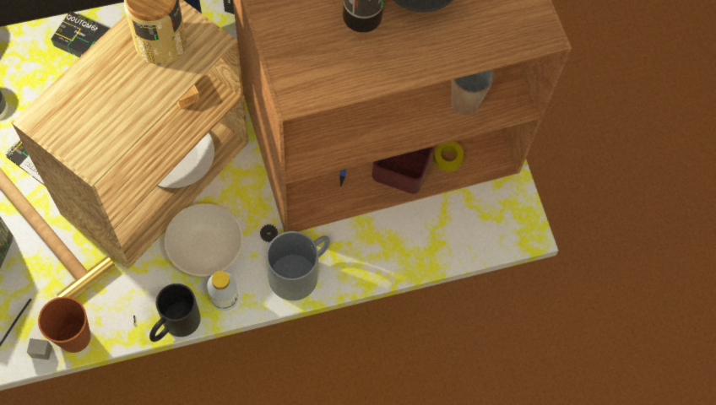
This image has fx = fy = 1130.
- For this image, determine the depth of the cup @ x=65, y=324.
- about 2.0 m
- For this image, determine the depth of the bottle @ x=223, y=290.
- about 1.9 m
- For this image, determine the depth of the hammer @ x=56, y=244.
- about 2.0 m
